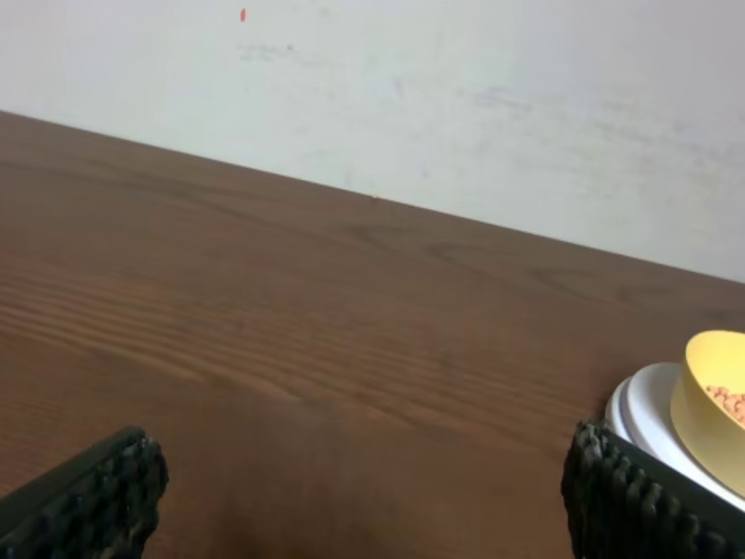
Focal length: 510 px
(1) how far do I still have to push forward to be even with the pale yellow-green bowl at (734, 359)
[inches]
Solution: 8.3 inches.
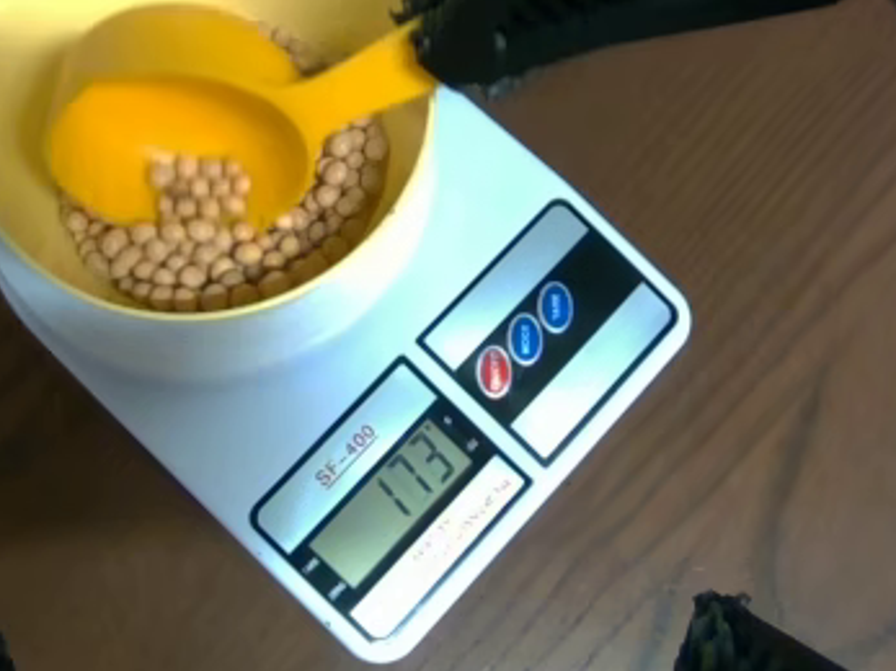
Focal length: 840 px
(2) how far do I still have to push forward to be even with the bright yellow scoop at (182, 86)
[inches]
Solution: 5.1 inches.
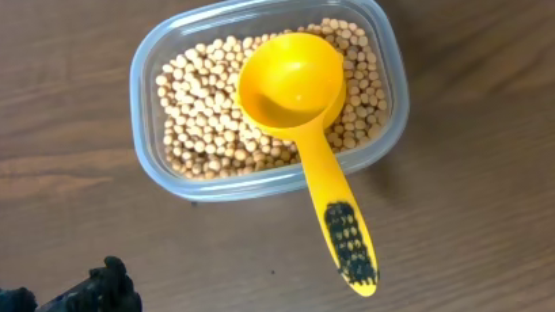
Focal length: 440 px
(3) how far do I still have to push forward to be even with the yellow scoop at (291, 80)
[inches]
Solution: 7.8 inches.
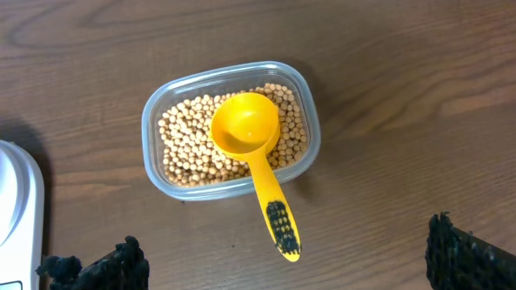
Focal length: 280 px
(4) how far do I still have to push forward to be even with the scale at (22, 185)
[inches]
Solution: 7.2 inches.
